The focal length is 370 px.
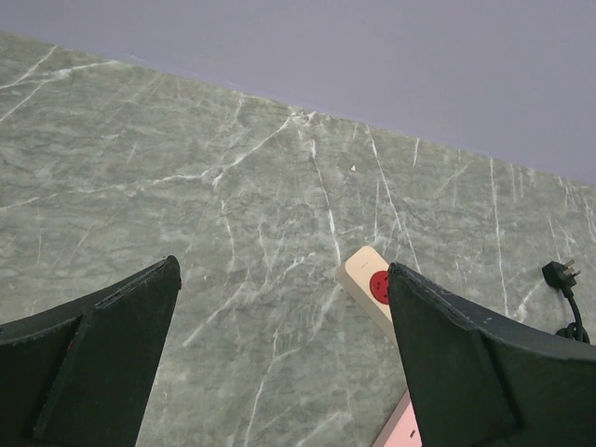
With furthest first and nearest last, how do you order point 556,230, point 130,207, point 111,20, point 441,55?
1. point 556,230
2. point 441,55
3. point 111,20
4. point 130,207

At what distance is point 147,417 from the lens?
289 millimetres

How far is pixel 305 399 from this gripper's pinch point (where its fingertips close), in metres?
0.24

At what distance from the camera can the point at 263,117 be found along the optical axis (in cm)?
48.9

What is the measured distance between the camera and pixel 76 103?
405 mm

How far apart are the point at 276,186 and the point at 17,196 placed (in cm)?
25.9

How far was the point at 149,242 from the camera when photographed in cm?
35.8

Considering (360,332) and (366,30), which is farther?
(366,30)

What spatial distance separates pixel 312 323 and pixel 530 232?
1.334ft

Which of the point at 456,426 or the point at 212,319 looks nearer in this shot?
the point at 456,426

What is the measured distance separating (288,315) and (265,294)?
0.03 m

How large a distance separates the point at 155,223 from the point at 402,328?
0.998ft

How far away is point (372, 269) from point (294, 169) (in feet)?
0.53

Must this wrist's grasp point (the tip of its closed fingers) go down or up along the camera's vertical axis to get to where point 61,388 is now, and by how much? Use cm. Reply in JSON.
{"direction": "down", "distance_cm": 1.7}

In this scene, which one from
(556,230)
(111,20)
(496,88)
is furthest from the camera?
(556,230)

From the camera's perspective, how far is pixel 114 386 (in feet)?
0.32

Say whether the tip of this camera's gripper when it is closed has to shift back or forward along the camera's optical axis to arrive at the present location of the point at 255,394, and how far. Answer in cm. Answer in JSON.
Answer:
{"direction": "forward", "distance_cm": 17.5}

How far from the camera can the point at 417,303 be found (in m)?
0.11

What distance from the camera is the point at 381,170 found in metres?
0.52

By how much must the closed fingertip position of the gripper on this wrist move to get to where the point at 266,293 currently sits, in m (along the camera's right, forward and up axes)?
(-0.025, 0.224, -0.052)

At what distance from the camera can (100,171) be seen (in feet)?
1.23

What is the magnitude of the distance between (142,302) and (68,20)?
1.506ft

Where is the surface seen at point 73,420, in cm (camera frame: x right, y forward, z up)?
(-5.0, 8.0, -4.3)

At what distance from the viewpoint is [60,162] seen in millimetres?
366

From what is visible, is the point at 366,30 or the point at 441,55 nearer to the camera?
the point at 366,30

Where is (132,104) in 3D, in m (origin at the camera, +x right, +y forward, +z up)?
(-0.194, 0.429, 0.144)

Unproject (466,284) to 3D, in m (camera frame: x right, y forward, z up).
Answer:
(0.218, 0.468, -0.076)
